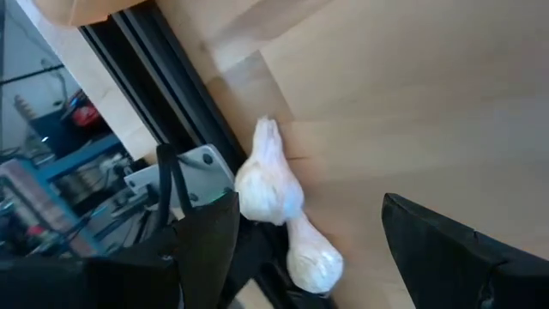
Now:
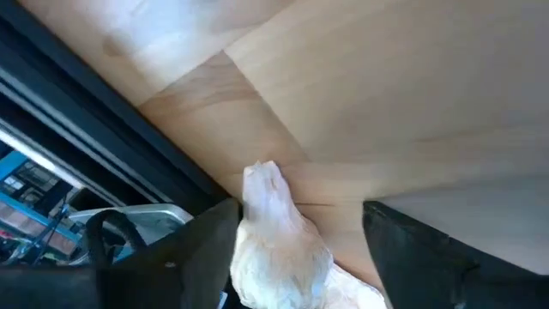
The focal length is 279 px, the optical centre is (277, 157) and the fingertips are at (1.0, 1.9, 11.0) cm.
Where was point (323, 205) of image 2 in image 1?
[303, 158]
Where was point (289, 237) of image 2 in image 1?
[276, 168]
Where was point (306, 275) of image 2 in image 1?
[282, 190]
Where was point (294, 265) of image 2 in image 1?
[275, 182]
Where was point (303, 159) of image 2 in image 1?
[293, 120]
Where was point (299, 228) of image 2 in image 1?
[283, 166]
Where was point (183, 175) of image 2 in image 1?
[219, 129]
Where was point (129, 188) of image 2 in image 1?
[187, 137]
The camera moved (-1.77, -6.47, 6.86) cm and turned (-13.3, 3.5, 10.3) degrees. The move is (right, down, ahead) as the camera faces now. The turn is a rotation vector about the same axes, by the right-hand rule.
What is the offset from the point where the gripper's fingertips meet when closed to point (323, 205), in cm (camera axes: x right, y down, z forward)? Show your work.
Same point in image 1: (303, 158)
Lens distortion: small
Corrected for the turn = (303, 158) rotated by (13.3, -3.5, -10.3) degrees = (280, 89)
Disparity in y = 89 − 205 = -116 px
Pixels from centre = 89 − 157 = -68 px
Depth = (focal length × move down − pixels from centre × move ahead) ÷ disparity = (279 × (-6.47) − (-68) × 6.86) ÷ (-116) = (-1805.13 − (-466.48)) ÷ (-116) = -1338.65 ÷ (-116) = 11.5 cm
Right of the camera = (x − centre x) × depth ÷ focal length = (323 − 277) × 11.5 ÷ 279 = 1.9 cm
Down from the camera = (y − centre y) × depth ÷ focal length = (205 − 157) × 11.5 ÷ 279 = 2.0 cm
From the fingertips = (right, down, depth) − fingertips = (1.9, 2.0, 11.5) − (1.0, 1.9, 11.0) = (0.9, 0.1, 0.5) cm
Between the fingers? maybe
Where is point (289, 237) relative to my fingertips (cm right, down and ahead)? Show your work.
Same point in image 1: (276, 168)
Lens distortion: small
Corrected for the turn = (276, 168) rotated by (13.3, -3.5, -10.3) degrees = (255, 104)
Disparity in y = 104 − 237 = -133 px
Pixels from centre = 104 − 157 = -53 px
Depth = (focal length × move down − pixels from centre × move ahead) ÷ disparity = (279 × (-6.47) − (-53) × 6.86) ÷ (-133) = (-1805.13 − (-363.58)) ÷ (-133) = -1441.55 ÷ (-133) = 10.8 cm
Right of the camera = (x − centre x) × depth ÷ focal length = (289 − 277) × 10.8 ÷ 279 = 0.5 cm
Down from the camera = (y − centre y) × depth ÷ focal length = (237 − 157) × 10.8 ÷ 279 = 3.1 cm
From the fingertips = (right, down, depth) − fingertips = (0.5, 3.1, 10.8) − (1.0, 1.9, 11.0) = (-0.5, 1.2, -0.2) cm
Between the fingers? maybe
